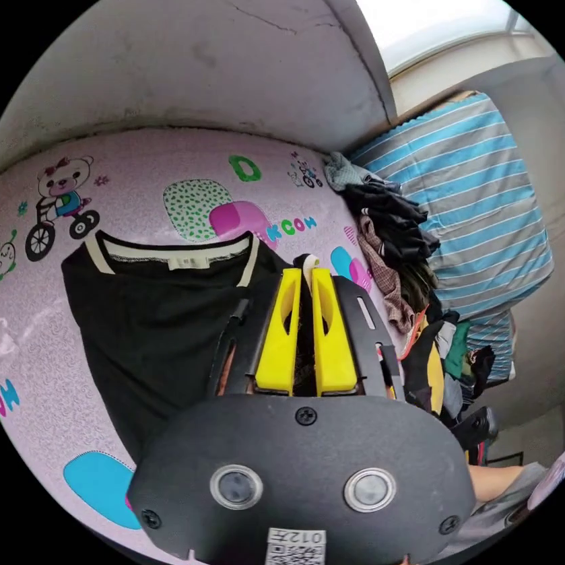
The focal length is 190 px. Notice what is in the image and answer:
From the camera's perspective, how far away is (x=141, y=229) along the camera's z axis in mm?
250

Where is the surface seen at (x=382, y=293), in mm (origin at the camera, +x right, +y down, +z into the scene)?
(420, 48, 723)

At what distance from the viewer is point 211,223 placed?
33.7cm

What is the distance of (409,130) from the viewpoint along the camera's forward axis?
2.303ft

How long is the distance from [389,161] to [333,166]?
413 mm

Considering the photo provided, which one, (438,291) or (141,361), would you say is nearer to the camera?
(141,361)

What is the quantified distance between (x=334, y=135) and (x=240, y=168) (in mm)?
670

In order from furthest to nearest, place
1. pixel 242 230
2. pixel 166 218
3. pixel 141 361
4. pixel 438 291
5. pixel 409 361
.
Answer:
1. pixel 438 291
2. pixel 409 361
3. pixel 242 230
4. pixel 166 218
5. pixel 141 361

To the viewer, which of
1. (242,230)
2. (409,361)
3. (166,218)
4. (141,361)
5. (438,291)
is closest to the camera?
(141,361)

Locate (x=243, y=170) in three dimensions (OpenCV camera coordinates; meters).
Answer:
(-0.109, -0.292, 0.443)

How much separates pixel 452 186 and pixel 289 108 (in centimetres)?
93.2

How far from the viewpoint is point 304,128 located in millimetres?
630

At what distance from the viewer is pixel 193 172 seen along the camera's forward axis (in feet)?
1.126

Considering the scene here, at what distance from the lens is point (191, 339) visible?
0.757ft

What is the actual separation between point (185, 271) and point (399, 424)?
0.981 feet

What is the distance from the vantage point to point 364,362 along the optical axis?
0.066 meters

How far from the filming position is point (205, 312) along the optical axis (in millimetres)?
256

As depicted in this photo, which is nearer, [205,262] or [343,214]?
[205,262]

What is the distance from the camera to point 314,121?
0.602 meters

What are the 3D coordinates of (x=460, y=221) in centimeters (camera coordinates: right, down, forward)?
(98.1, -33.2, 71.4)

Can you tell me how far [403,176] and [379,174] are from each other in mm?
152

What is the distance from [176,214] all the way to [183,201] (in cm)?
3.5
